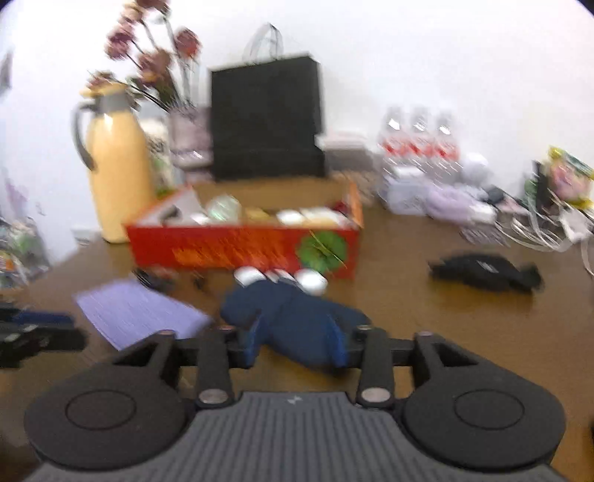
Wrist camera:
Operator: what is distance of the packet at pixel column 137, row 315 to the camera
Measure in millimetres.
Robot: 249
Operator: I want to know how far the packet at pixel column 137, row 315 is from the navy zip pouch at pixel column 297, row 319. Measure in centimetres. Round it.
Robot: 17
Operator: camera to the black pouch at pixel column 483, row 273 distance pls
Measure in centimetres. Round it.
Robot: 27
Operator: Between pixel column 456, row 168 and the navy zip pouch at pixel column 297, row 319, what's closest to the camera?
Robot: navy zip pouch at pixel column 297, row 319
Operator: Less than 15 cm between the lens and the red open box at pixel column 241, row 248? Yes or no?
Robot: no
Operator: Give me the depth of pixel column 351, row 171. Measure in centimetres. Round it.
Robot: 54
